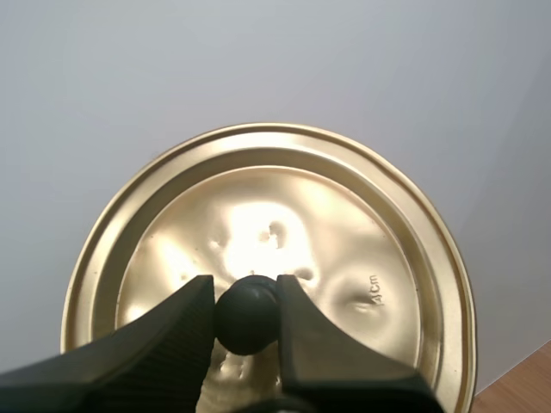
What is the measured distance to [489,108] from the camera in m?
0.436

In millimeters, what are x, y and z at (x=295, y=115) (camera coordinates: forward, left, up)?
(420, -20, 107)

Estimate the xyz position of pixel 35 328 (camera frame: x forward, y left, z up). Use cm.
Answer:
(42.7, 31.3, -16.3)

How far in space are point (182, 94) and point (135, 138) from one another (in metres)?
0.076

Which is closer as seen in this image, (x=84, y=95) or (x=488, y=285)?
(x=84, y=95)

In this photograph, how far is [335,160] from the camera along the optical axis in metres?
0.142

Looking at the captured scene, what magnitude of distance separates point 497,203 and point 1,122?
62.5 cm

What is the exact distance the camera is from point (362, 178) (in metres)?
0.140

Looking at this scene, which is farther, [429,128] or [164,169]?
[429,128]

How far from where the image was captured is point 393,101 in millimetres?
427

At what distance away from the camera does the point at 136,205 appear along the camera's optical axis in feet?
0.480

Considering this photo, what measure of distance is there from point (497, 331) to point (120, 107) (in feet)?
2.013

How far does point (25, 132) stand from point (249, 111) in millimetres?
260

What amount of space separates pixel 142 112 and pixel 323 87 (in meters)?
0.221

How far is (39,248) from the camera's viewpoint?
0.408 metres

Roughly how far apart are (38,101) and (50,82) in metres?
0.027

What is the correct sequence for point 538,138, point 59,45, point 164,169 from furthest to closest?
point 538,138 → point 59,45 → point 164,169

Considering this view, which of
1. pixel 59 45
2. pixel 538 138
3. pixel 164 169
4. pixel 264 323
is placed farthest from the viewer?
pixel 538 138

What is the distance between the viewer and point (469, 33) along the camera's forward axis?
0.424 metres

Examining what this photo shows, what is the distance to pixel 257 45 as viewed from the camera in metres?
0.401

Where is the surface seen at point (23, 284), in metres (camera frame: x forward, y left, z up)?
(0.415, 0.320, -0.104)

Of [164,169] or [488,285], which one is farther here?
[488,285]

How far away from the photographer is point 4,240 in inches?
15.90
